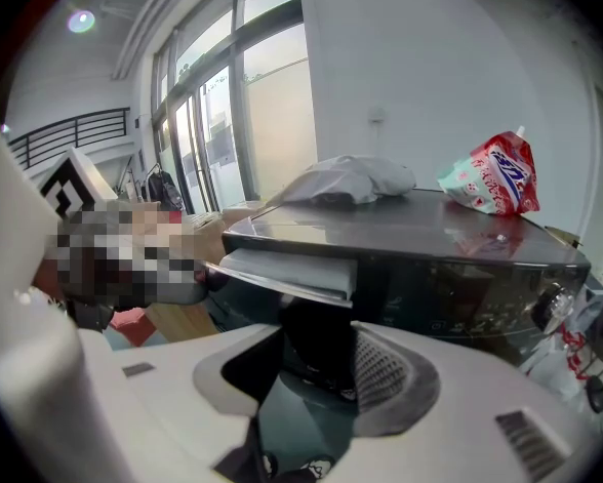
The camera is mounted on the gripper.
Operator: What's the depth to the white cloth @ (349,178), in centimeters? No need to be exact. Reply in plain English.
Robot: From where the picture was taken, the white cloth @ (349,178) is about 26cm away.
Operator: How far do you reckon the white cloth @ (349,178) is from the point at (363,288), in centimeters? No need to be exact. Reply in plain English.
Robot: A string stretched from the white cloth @ (349,178) to the point at (363,288) would measure 20cm.
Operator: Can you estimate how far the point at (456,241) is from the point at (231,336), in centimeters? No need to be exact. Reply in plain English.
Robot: The real-world distance between the point at (231,336) and the point at (456,241) is approximately 20cm.
